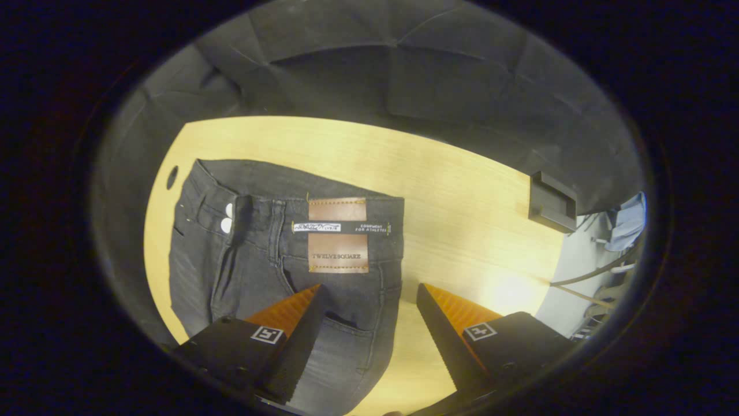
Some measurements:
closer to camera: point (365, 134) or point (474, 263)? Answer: point (474, 263)
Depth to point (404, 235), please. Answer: around 16.1 cm
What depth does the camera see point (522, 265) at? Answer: around 14.6 cm
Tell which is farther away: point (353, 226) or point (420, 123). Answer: point (420, 123)
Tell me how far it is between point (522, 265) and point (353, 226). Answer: around 18.9 cm
